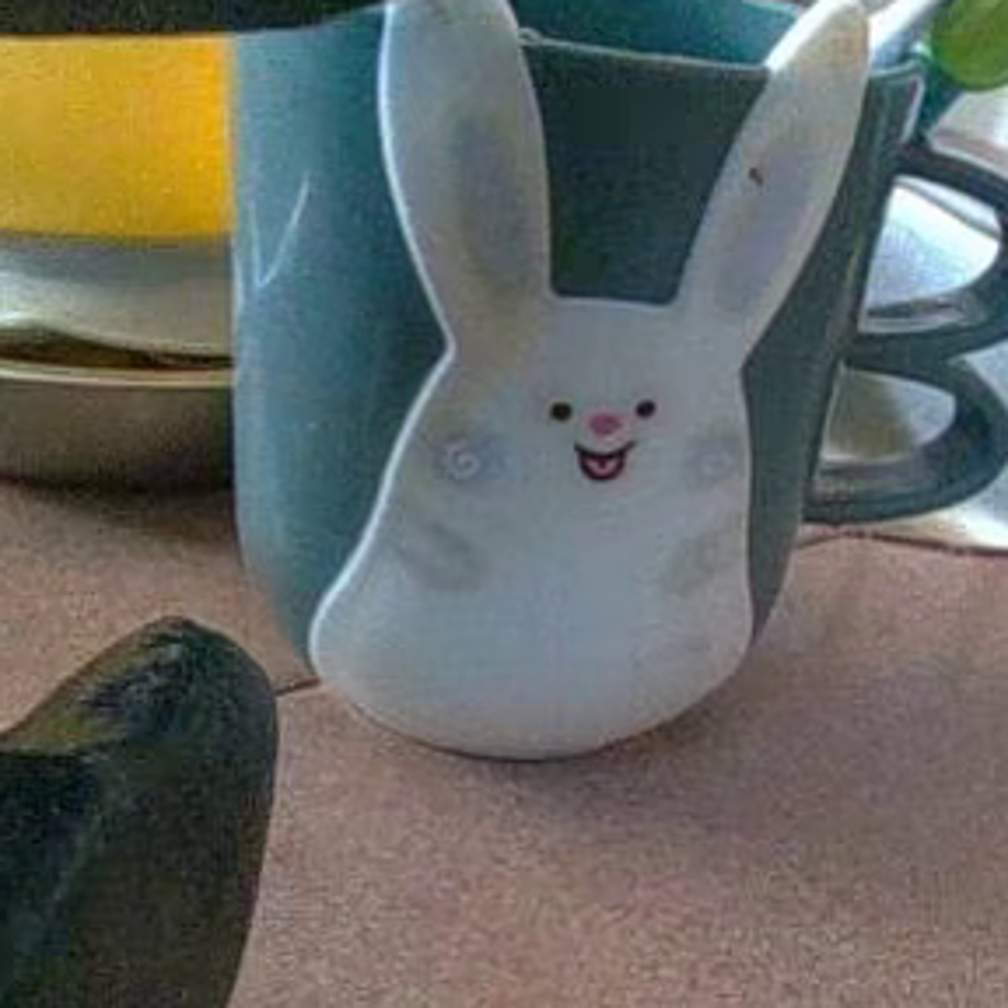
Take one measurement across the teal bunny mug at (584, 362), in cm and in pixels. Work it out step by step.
Real size ≈ 9.6 cm
Opposite edges: (239, 362), (960, 362)
Size in the image = 960 − 239 = 721 px
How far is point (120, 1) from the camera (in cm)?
7.9
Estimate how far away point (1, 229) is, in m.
0.243
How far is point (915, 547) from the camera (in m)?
0.271
